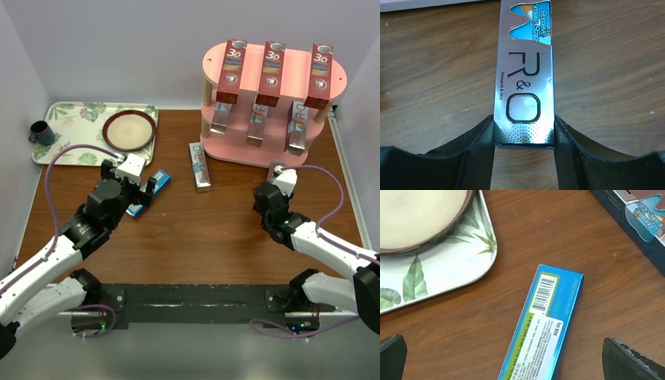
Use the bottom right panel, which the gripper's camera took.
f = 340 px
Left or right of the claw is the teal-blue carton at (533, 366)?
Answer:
I'd say right.
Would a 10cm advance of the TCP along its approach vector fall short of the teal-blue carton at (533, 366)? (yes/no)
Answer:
No
